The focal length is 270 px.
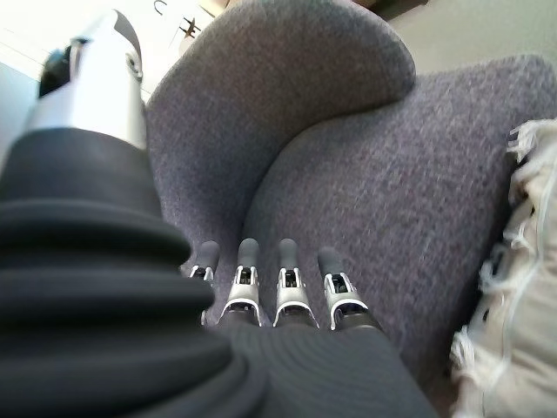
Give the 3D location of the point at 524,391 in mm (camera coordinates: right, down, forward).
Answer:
(265, 198, 264)

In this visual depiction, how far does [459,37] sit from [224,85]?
95.0 centimetres

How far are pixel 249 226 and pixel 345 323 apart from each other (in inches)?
27.25

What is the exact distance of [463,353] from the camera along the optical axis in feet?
1.042

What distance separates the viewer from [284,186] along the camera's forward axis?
71.2 cm

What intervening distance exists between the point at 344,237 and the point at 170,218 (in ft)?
1.457

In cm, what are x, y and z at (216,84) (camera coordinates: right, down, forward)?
(-11.5, -30.0, 75.6)

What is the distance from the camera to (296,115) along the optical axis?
0.743m

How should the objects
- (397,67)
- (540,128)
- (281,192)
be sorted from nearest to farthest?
(540,128), (397,67), (281,192)

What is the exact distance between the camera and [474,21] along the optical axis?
1.009 meters

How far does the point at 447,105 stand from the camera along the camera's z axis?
1.437ft

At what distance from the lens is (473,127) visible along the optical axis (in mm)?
391

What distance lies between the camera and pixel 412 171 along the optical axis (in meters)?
0.424

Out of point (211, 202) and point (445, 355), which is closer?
point (445, 355)

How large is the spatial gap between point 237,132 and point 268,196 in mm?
218

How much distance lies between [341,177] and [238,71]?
391mm

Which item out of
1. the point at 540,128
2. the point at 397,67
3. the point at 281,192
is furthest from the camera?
the point at 281,192

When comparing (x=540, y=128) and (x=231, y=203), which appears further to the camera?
(x=231, y=203)

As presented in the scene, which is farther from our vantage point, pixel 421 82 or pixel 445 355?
pixel 421 82

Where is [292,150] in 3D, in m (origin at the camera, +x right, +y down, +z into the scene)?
(0.101, -0.119, 0.768)

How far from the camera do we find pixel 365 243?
0.426 meters

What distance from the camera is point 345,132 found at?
603mm

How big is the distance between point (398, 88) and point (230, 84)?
0.420m
